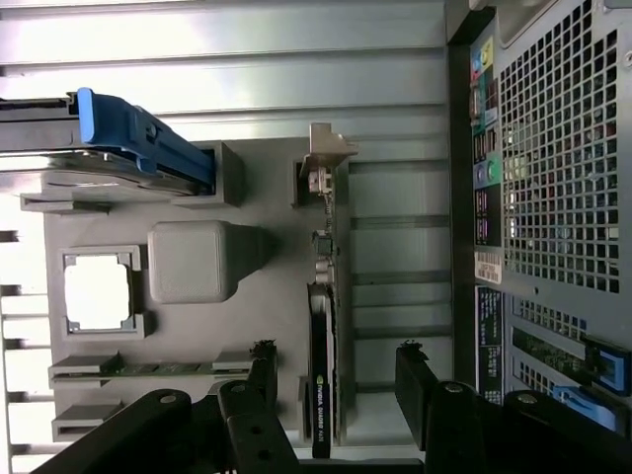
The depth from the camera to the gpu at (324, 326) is 19.9 centimetres.
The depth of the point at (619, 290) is 13.5 centimetres.
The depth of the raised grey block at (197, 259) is 13.3 centimetres.
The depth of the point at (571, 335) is 16.4 centimetres.
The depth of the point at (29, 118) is 12.5 centimetres.
